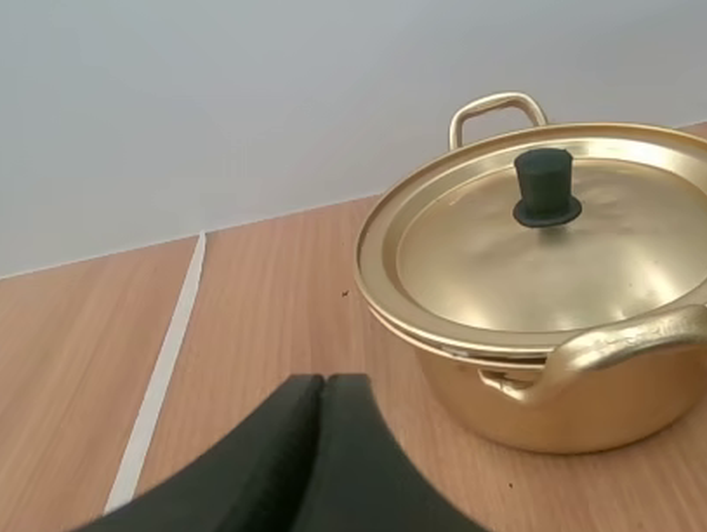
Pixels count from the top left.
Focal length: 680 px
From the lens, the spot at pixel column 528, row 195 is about 0.27 metres away.
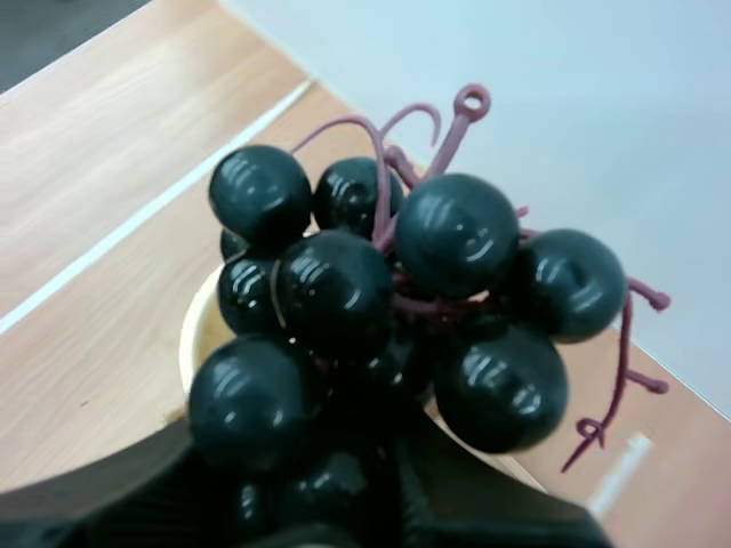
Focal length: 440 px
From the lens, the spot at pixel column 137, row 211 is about 0.41 metres away.
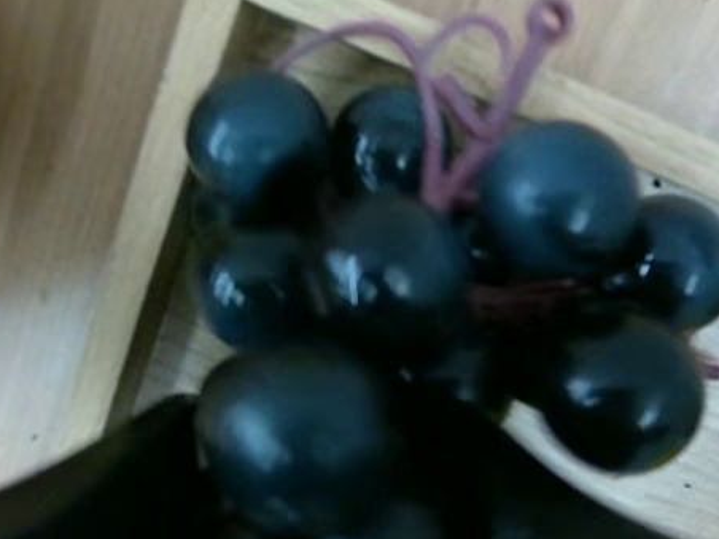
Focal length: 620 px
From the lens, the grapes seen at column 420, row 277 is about 0.08 metres away.
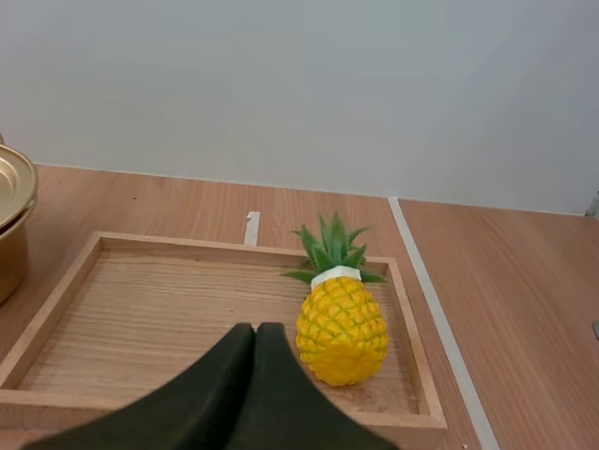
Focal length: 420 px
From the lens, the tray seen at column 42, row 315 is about 0.28 metres away.
